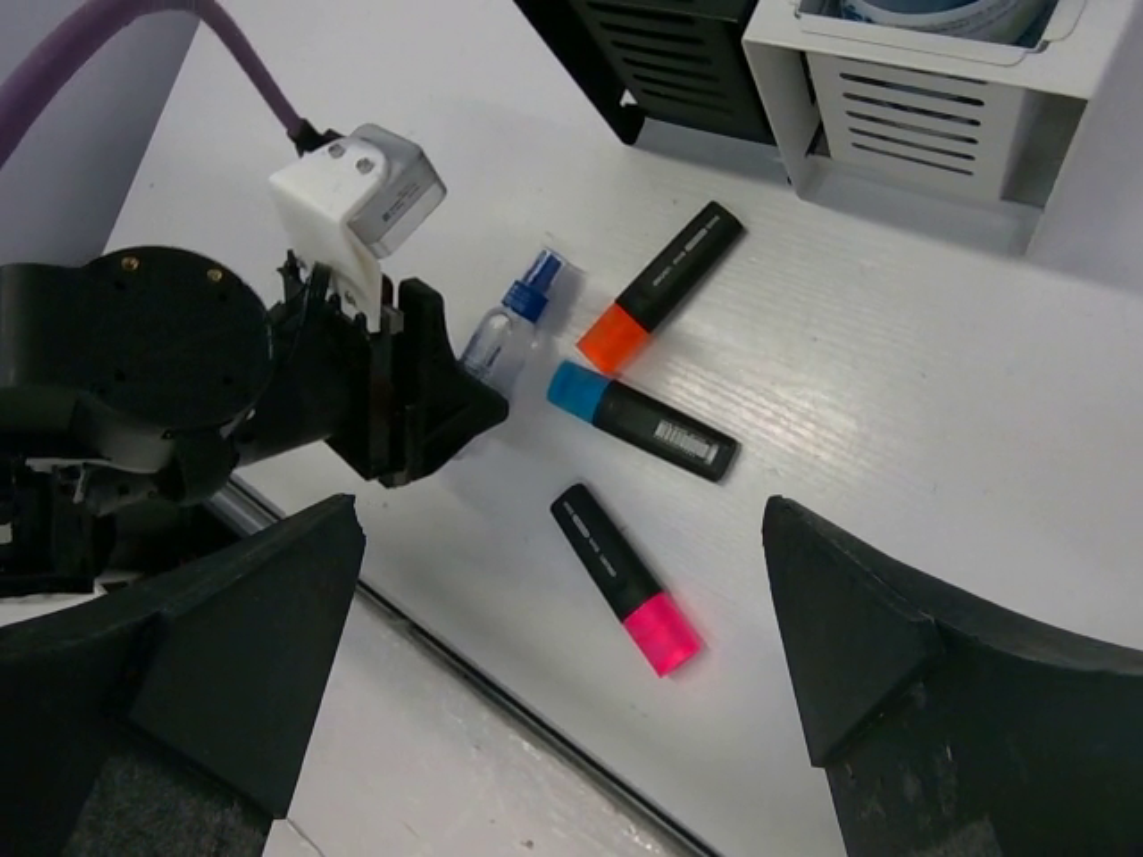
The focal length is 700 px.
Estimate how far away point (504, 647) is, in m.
0.387
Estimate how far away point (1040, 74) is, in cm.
19.6
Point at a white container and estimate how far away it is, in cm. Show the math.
Position in the image: (967, 124)
Edge pixels: (772, 121), (1079, 121)
Apparent span = 1079 - 772 = 307 px
True span ≈ 10.8 cm
Distance = focal length × true span / apparent span = 700 × 10.8 / 307 = 24.6 cm
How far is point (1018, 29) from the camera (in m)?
0.204
